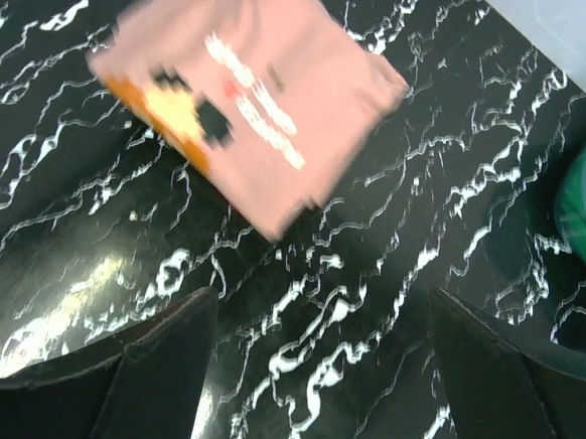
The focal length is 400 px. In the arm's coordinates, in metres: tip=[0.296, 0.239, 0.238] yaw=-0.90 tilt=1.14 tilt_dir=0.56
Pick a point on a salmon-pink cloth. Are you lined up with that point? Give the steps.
Salmon-pink cloth: at (294, 95)
Where the gripper would land if lowered vertically: (267, 327)
Offset right in the image ≈ 0.012 m
Offset up in the image ≈ 0.207 m
Image right, in the arm's axes = (cos(yaw), sin(yaw)) = (cos(-0.90), sin(-0.90)) = (0.622, -0.783)
Image up, in the arm's axes = (-sin(yaw), cos(yaw)) = (0.783, 0.622)
Move = offset right · image right + offset up · image up = 0.012 · (0.622, -0.783) + 0.207 · (0.783, 0.622) = (0.170, 0.119) m
New position = tip + move = (0.296, 0.239) + (0.170, 0.119) = (0.466, 0.358) m
Length of the move = √(0.170² + 0.119²) = 0.208 m
Lined up (within 0.02 m)? 0.208 ≥ 0.02, so no
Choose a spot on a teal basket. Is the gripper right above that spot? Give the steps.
Teal basket: at (576, 221)
Where the gripper would land if lowered vertically: (267, 327)
Offset right in the image ≈ 0.325 m
Offset up in the image ≈ 0.112 m
Image right, in the arm's axes = (cos(yaw), sin(yaw)) = (cos(-0.90), sin(-0.90)) = (0.622, -0.783)
Image up, in the arm's axes = (-sin(yaw), cos(yaw)) = (0.783, 0.622)
Move = offset right · image right + offset up · image up = 0.325 · (0.622, -0.783) + 0.112 · (0.783, 0.622) = (0.290, -0.185) m
New position = tip + move = (0.296, 0.239) + (0.290, -0.185) = (0.586, 0.054) m
Length of the move = √(0.290² + (-0.185)²) = 0.344 m
Lined up (within 0.02 m)? 0.344 ≥ 0.02, so no
